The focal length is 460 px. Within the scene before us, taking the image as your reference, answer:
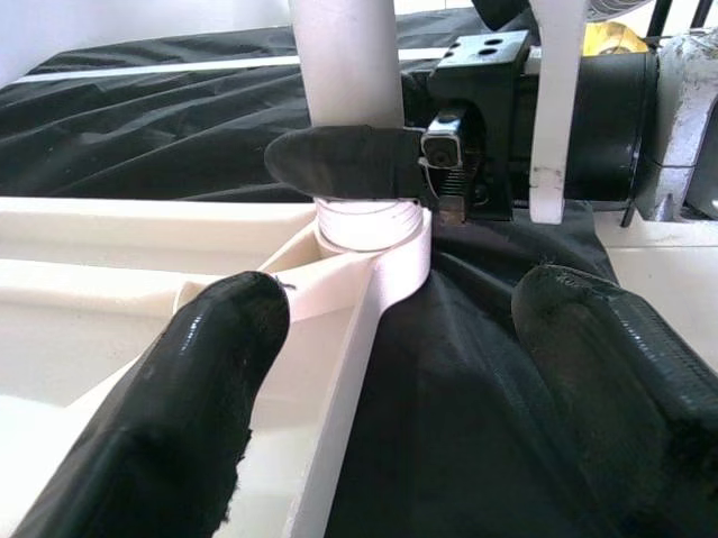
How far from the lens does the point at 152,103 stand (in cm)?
44.5

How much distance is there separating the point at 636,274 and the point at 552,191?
0.435ft

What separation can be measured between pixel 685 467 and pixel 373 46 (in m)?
0.132

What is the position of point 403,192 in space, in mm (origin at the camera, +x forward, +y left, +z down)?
(150, -15, -25)

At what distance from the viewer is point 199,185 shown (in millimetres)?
349

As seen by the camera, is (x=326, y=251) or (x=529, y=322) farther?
(x=326, y=251)

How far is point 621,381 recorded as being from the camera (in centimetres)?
6.3

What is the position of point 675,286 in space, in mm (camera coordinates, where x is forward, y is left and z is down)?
(216, -153, 9)

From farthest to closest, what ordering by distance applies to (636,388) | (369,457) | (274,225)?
(274,225) → (369,457) → (636,388)

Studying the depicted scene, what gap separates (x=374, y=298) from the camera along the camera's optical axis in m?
0.206

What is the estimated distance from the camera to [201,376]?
2.50 inches

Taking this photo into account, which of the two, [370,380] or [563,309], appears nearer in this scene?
[563,309]

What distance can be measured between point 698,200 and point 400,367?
127mm

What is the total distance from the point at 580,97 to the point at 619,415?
94 mm

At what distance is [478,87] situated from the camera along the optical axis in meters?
0.125

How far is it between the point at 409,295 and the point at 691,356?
0.545 feet

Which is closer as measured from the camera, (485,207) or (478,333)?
(485,207)

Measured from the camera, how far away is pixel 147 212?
10.51 inches

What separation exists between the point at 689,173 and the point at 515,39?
0.198 ft

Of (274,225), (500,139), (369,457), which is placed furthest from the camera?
(274,225)

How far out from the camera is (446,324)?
21.4cm

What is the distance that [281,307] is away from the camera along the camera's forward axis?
96 mm

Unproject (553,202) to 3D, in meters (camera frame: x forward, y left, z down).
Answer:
(0.128, -0.055, -0.019)
